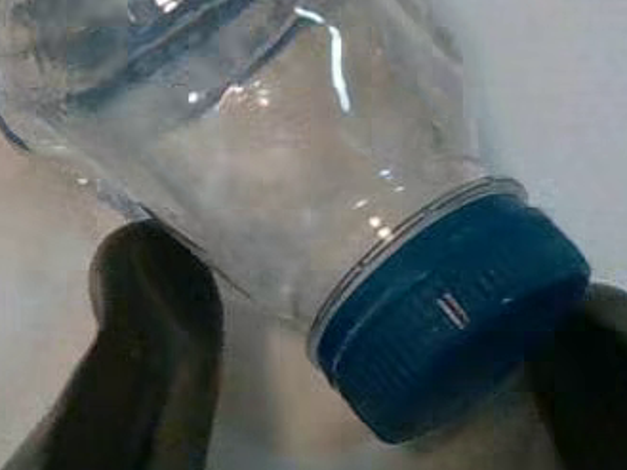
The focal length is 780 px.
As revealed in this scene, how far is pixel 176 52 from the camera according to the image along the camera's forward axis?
93mm

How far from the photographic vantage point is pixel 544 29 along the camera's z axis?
0.126 metres

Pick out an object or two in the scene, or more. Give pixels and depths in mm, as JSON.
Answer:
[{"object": "blue cap", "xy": [452, 322], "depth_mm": 78}]

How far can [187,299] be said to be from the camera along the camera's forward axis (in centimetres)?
9.0

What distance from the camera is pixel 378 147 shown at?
0.088 meters

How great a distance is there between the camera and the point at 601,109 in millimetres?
117

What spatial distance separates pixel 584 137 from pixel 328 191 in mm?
49

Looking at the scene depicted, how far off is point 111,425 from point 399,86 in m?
0.050

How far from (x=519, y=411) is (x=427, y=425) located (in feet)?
0.051

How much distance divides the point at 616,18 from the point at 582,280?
5.7 cm

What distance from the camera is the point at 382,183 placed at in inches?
3.37

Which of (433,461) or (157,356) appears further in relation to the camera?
(433,461)

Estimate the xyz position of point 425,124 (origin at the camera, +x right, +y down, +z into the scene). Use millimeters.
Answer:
(13, -13, 92)

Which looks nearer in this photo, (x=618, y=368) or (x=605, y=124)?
(x=618, y=368)

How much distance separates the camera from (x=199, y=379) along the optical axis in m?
0.083

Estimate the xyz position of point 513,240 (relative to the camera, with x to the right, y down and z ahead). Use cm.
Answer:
(2.1, 0.1, 8.2)

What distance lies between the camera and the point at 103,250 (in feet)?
0.323
